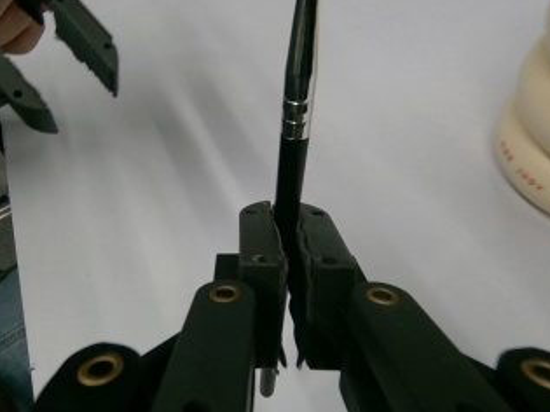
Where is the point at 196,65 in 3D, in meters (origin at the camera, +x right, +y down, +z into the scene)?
(-0.068, -0.121, 0.321)

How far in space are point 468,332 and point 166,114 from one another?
0.246 m

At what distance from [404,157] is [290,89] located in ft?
0.564

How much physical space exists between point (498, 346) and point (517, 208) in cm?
7.3

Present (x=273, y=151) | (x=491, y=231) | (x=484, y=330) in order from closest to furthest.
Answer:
(x=484, y=330)
(x=491, y=231)
(x=273, y=151)

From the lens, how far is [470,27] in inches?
11.19

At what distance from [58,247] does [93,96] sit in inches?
5.88

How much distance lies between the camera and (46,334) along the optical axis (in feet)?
0.699

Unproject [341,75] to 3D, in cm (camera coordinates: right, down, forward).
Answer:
(4.8, -9.5, 28.2)

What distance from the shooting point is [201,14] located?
1.184 feet

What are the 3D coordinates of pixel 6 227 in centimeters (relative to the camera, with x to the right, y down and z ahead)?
(-86.0, 7.0, 113.8)

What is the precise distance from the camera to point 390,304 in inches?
2.74

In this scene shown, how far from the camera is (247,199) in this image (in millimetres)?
239

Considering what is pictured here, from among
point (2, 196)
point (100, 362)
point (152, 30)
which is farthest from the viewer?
point (2, 196)

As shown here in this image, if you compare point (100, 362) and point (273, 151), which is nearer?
point (100, 362)

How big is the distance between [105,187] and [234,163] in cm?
9.7

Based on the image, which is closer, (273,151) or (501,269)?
(501,269)

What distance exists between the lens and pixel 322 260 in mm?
79

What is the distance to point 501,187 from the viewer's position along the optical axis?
0.214m

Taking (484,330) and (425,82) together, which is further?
(425,82)

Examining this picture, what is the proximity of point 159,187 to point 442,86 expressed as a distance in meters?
0.201

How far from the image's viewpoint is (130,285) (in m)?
0.221

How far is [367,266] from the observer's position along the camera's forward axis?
20.4 cm
